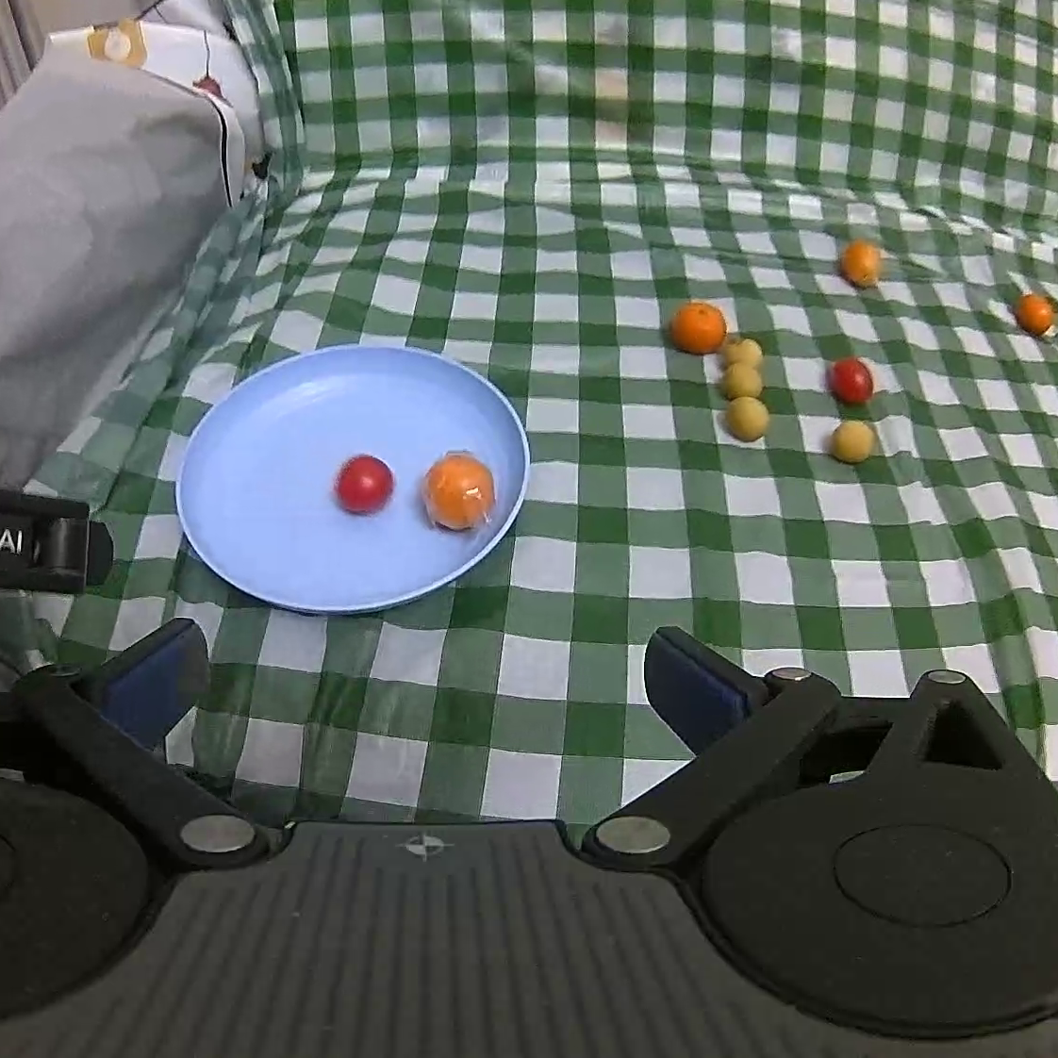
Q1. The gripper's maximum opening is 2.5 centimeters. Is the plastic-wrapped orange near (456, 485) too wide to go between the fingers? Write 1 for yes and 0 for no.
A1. 1

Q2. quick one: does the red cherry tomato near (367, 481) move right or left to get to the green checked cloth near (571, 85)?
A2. right

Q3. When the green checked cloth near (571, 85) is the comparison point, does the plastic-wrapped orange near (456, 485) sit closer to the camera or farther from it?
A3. closer

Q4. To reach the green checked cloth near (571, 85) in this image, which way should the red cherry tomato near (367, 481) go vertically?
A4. up

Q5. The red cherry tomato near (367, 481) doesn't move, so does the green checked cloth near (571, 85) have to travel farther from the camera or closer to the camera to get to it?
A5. closer

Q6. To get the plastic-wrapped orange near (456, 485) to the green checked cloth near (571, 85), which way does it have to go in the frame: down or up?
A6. up

